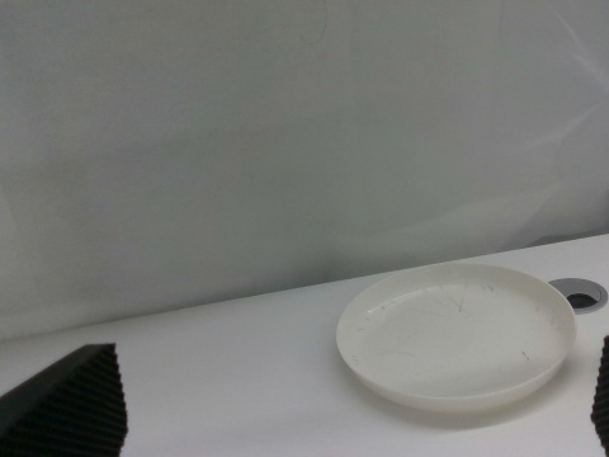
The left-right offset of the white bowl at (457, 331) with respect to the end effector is 8.8 centimetres to the right.
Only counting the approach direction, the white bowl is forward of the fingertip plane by 30.4 centimetres.
